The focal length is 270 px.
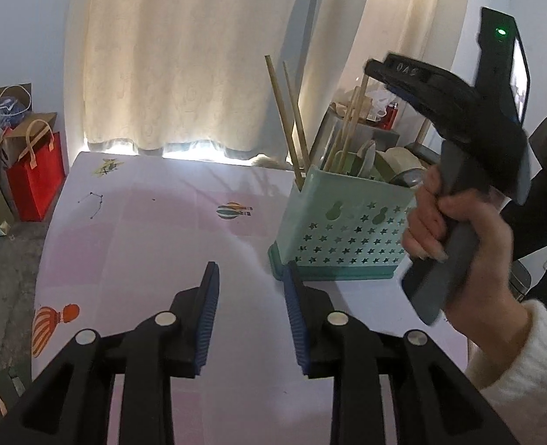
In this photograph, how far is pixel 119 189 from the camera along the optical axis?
35.9 centimetres

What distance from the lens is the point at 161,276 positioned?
0.268 m

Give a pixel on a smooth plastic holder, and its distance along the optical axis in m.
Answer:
[343, 227], 0.286 m

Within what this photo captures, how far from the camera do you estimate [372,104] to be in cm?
150.8

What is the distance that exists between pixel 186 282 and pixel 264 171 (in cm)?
30.7

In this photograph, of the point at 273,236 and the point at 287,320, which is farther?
the point at 273,236

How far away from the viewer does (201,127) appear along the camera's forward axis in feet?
4.298

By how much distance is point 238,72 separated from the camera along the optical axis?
1165 mm

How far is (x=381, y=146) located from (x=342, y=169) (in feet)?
5.120

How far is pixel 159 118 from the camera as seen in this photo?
3.979ft

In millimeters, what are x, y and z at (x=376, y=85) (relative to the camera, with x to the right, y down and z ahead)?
(674, -849, 1452)

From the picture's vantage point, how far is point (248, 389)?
0.654 ft

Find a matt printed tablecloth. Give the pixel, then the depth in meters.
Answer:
(164, 241), 0.309 meters

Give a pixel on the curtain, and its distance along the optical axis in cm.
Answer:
(208, 36), 100.9 cm

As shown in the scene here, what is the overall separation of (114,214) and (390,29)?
1808 millimetres

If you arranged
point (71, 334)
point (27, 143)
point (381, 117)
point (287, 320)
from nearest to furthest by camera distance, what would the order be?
point (71, 334)
point (287, 320)
point (27, 143)
point (381, 117)

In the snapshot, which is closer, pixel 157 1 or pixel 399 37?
pixel 157 1

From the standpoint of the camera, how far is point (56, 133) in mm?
879

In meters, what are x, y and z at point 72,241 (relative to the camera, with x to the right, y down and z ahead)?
(-0.246, 0.028, 0.261)

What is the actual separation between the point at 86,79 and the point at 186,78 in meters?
0.563
